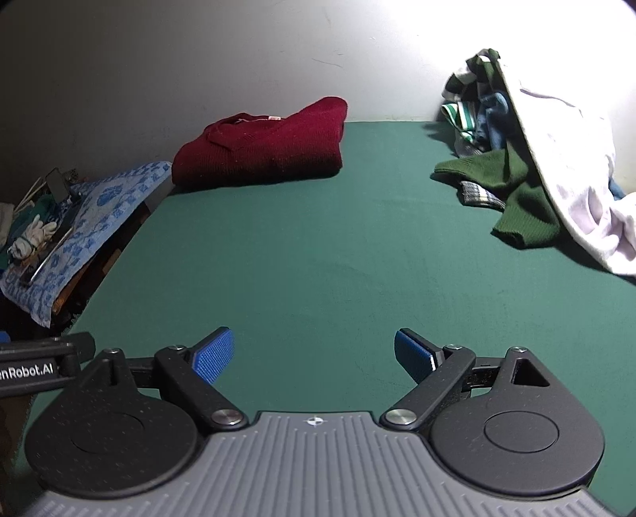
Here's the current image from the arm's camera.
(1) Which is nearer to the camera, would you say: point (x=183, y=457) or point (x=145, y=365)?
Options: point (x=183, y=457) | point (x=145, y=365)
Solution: point (x=183, y=457)
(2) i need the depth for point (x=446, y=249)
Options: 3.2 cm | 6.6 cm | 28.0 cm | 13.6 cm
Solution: 28.0 cm
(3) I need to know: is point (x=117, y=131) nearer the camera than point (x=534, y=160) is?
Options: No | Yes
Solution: No
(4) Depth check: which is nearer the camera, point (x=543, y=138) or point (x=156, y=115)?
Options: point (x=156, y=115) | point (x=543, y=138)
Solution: point (x=543, y=138)
